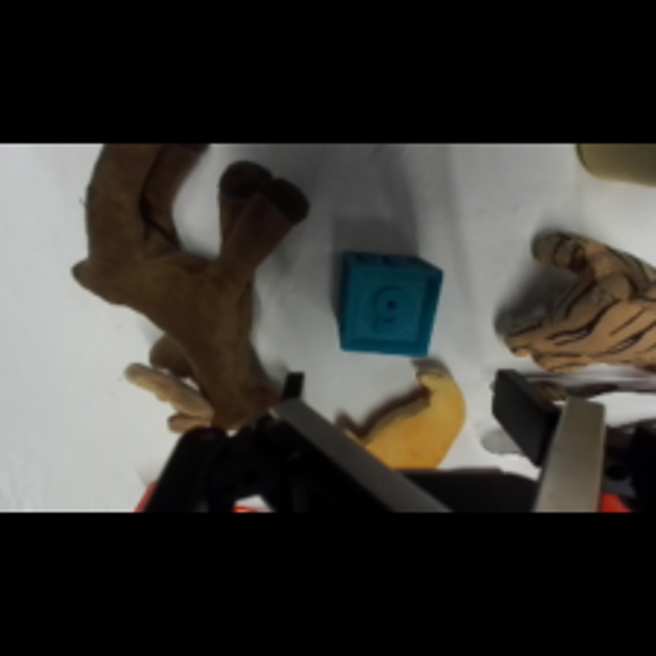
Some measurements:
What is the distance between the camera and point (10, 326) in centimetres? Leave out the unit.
26.9

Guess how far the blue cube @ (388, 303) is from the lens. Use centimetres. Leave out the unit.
21.9

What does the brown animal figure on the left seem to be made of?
It seems to be made of soft, plush fabric.

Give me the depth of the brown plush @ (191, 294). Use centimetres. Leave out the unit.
21.1

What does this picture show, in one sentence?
A gripper reaches over a white surface holding a brown stuffed animal, a blue cube, a curved yellow object and a striped toy.

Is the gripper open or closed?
Open

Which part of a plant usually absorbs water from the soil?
The roots

